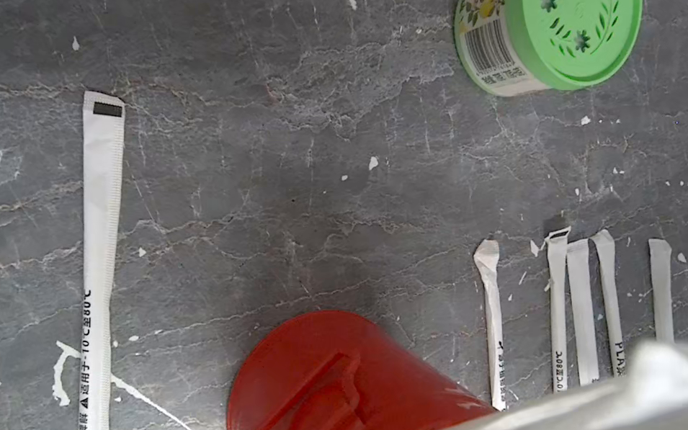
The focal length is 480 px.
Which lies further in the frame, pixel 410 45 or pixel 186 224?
pixel 410 45

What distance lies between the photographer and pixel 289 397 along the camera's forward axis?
0.530 feet

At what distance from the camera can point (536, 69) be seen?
0.214 metres

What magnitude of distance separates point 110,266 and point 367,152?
123 millimetres

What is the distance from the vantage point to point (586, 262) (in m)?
0.288

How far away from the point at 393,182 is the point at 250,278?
0.082 m

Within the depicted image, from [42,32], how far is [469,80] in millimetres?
191

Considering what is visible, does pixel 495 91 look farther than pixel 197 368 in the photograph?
Yes

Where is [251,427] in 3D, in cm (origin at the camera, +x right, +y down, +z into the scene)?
(-3.4, 7.2, 17.1)

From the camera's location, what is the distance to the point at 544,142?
0.276 m

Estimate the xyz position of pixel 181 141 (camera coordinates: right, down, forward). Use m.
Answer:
(-0.068, -0.028, 0.204)

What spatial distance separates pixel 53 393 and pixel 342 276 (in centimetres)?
13.1

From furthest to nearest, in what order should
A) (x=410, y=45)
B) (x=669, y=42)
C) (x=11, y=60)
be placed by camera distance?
1. (x=669, y=42)
2. (x=410, y=45)
3. (x=11, y=60)

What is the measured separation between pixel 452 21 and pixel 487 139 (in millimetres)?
58

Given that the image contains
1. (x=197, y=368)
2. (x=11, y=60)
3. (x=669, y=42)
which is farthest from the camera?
(x=669, y=42)

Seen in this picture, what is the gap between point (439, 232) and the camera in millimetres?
253

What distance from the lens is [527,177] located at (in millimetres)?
273

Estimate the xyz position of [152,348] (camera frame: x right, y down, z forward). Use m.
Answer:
(-0.082, 0.054, 0.204)

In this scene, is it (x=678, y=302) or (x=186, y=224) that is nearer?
(x=186, y=224)

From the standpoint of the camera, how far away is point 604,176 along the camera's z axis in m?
0.294

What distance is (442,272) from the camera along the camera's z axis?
0.256 metres

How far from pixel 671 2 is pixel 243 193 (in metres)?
0.284

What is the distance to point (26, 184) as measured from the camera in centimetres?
18.4
